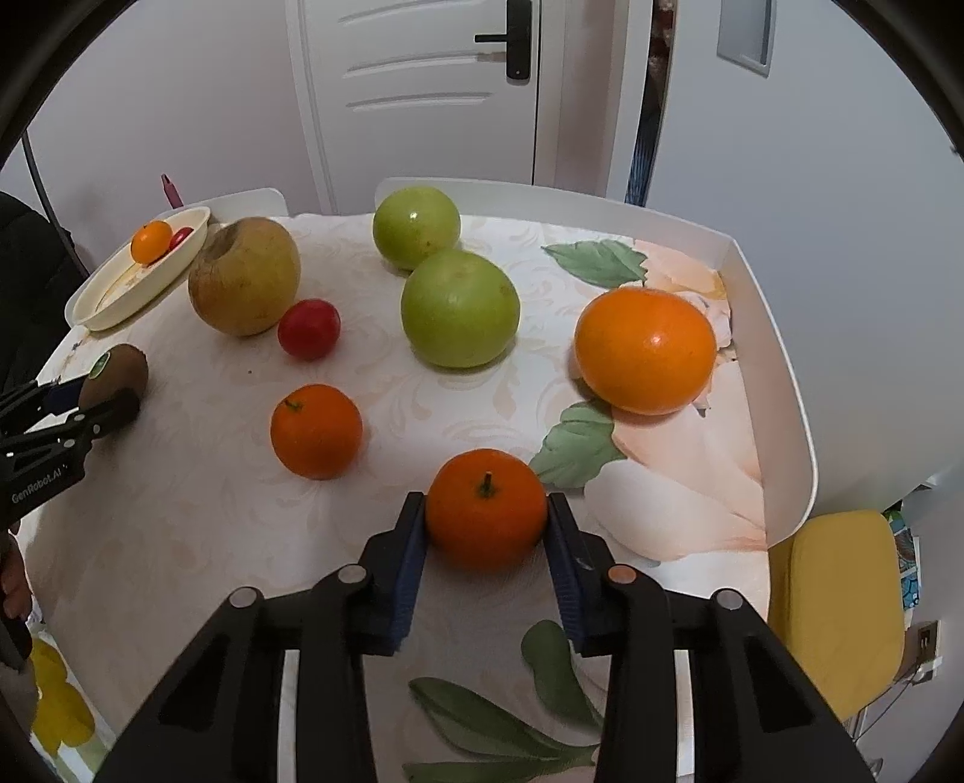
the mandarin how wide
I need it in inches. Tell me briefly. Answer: Close to 1.4 inches.
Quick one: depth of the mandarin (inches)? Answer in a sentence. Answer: The camera is 4.0 inches from the mandarin.
